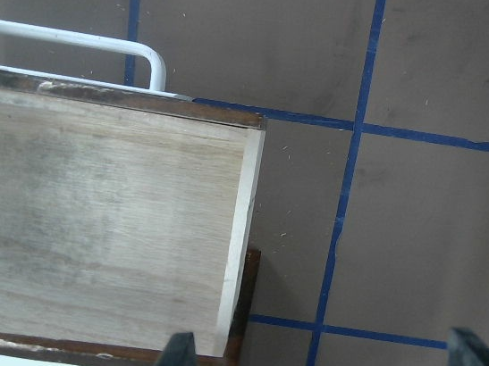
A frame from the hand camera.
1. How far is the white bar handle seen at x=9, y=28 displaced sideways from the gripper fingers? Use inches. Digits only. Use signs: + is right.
-8.1
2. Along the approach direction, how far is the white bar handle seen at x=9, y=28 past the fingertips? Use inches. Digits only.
5.4
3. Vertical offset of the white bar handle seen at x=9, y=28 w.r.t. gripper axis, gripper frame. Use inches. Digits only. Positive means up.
6.2
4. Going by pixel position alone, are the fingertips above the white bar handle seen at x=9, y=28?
no
